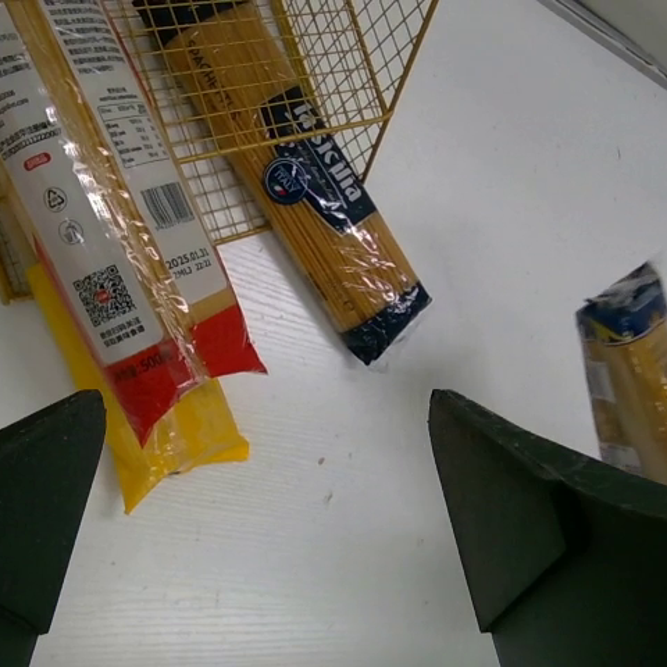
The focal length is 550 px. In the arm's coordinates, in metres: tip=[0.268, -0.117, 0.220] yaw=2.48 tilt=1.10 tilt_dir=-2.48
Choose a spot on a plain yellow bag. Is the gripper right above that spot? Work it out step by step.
Plain yellow bag: at (182, 435)
Spot straight below the gripper: (161, 411)
Error right in the picture ≈ 0.024 m
Error up in the picture ≈ -0.012 m
Picture right, in the arm's axes = (cos(yaw), sin(yaw)) = (cos(2.48), sin(2.48)) = (-0.789, 0.614)
Picture up, in the arm's axes = (-sin(yaw), cos(yaw)) = (-0.614, -0.789)
Move = error right * picture right + error up * picture up = 0.024 * (-0.789, 0.614) + (-0.012) * (-0.614, -0.789) = (-0.012, 0.024) m
Goal = tip + move = (0.268, -0.117) + (-0.012, 0.024) = (0.256, -0.093) m
Length of the move = sqrt((-0.012)^2 + 0.024^2) = 0.027 m
Lined up (within 0.02 m)? 0.027 >= 0.02, so no
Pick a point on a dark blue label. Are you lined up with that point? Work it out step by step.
Dark blue label: at (316, 207)
Spot straight below the gripper: (161, 411)
Error right in the picture ≈ 0.113 m
Error up in the picture ≈ 0.140 m
Picture right, in the arm's axes = (cos(yaw), sin(yaw)) = (cos(2.48), sin(2.48)) = (-0.789, 0.614)
Picture up, in the arm's axes = (-sin(yaw), cos(yaw)) = (-0.614, -0.789)
Move = error right * picture right + error up * picture up = 0.113 * (-0.789, 0.614) + 0.140 * (-0.614, -0.789) = (-0.175, -0.041) m
Goal = tip + move = (0.268, -0.117) + (-0.175, -0.041) = (0.093, -0.158) m
Length of the move = sqrt((-0.175)^2 + (-0.041)^2) = 0.180 m
Lined up (within 0.02 m)? 0.180 >= 0.02, so no
